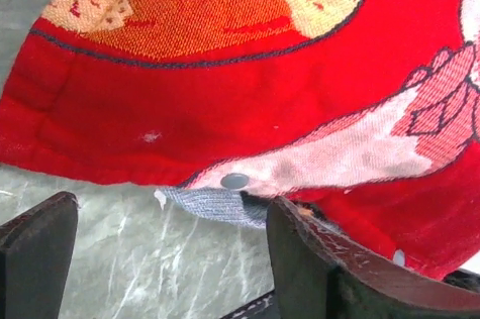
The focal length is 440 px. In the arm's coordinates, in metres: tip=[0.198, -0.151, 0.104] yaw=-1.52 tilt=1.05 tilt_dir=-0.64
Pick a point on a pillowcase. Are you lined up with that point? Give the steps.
Pillowcase: at (300, 51)
Going straight down, the gripper lands at: (59, 171)
Offset right in the picture ≈ 0.043 m
Offset up in the picture ≈ 0.052 m
Picture right, in the arm's axes = (cos(yaw), sin(yaw)) = (cos(-1.52), sin(-1.52)) = (0.051, -0.999)
Picture up, in the arm's axes = (-sin(yaw), cos(yaw)) = (0.999, 0.051)
Move = offset right × picture right + offset up × picture up = 0.043 × (0.051, -0.999) + 0.052 × (0.999, 0.051) = (0.054, -0.040) m
Target = tip + move = (0.198, -0.151) + (0.054, -0.040) = (0.252, -0.191) m
Length of the move = √(0.054² + (-0.040)²) = 0.067 m
Lined up (within 0.02 m)? 0.067 ≥ 0.02, so no
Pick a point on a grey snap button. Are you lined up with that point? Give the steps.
Grey snap button: at (234, 182)
Going straight down, the gripper lands at: (59, 171)
Offset right in the picture ≈ 0.068 m
Offset up in the picture ≈ -0.008 m
Picture right, in the arm's axes = (cos(yaw), sin(yaw)) = (cos(-1.52), sin(-1.52)) = (0.051, -0.999)
Picture up, in the arm's axes = (-sin(yaw), cos(yaw)) = (0.999, 0.051)
Move = offset right × picture right + offset up × picture up = 0.068 × (0.051, -0.999) + (-0.008) × (0.999, 0.051) = (-0.005, -0.068) m
Target = tip + move = (0.198, -0.151) + (-0.005, -0.068) = (0.193, -0.219) m
Length of the move = √((-0.005)² + (-0.068)²) = 0.068 m
Lined up (within 0.02 m)? 0.068 ≥ 0.02, so no
